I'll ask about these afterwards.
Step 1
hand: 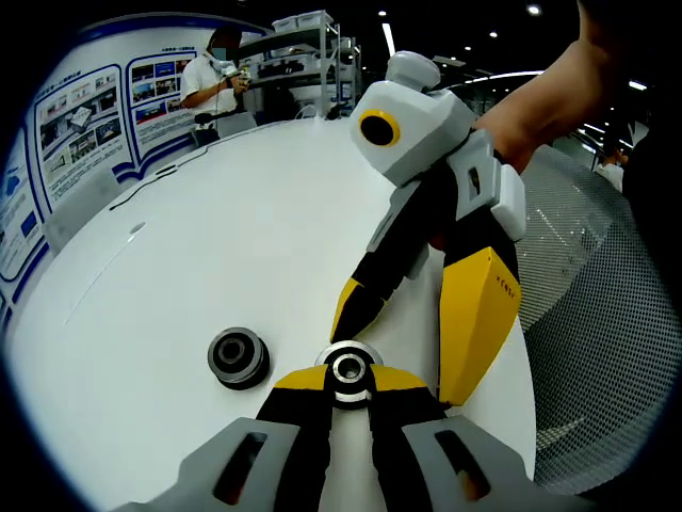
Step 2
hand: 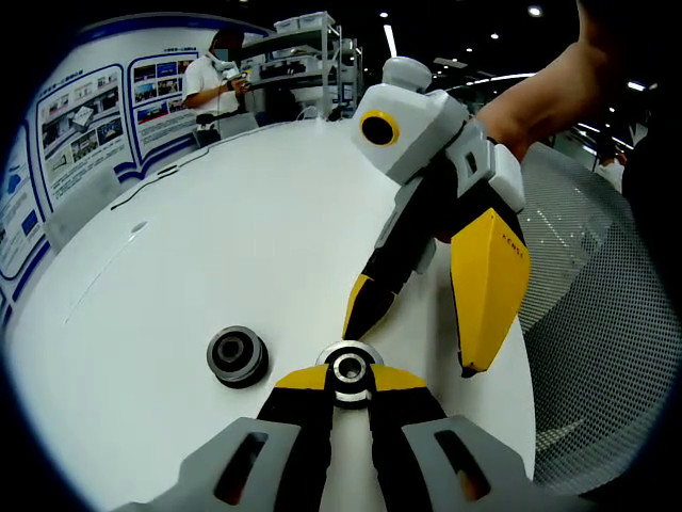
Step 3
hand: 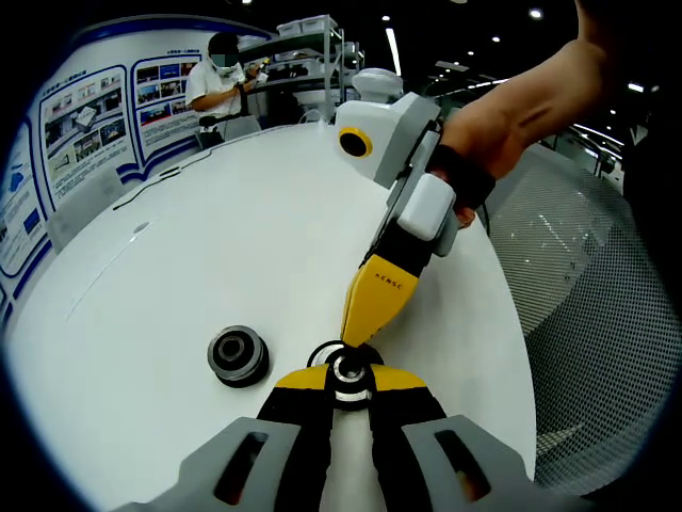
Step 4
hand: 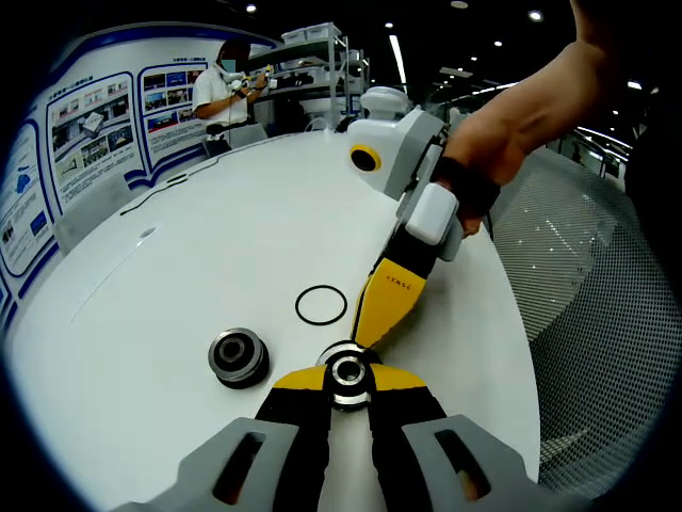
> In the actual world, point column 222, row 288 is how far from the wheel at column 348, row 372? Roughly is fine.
About 0.15 meters
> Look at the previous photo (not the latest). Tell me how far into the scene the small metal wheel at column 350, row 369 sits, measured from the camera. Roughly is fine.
About 0.12 meters
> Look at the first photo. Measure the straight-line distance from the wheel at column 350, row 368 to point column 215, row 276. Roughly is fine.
About 0.16 meters
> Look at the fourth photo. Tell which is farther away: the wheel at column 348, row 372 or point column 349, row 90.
Point column 349, row 90
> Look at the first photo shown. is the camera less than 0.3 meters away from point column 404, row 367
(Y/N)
Y
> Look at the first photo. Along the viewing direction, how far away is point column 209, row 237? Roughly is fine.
About 0.26 meters
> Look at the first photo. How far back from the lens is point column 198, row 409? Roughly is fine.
About 0.10 meters
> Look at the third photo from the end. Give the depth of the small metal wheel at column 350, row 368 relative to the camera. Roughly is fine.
About 0.12 meters
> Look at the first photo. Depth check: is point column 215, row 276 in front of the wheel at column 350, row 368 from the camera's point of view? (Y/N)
N
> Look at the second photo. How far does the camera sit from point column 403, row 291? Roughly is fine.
About 0.19 meters
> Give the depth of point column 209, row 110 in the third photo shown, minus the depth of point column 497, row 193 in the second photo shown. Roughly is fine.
0.94 meters
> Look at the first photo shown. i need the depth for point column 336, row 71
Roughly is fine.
About 2.10 meters
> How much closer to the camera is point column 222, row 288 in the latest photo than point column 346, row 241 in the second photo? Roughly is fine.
0.04 meters
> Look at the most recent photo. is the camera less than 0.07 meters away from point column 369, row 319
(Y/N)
N
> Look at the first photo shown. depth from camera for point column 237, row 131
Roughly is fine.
About 1.29 meters
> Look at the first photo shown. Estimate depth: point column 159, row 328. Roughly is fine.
About 0.15 meters
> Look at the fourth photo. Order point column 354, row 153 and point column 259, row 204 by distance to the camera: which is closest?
Point column 354, row 153
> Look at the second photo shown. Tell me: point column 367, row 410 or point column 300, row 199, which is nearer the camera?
Point column 367, row 410
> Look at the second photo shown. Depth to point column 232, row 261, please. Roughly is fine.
About 0.22 meters
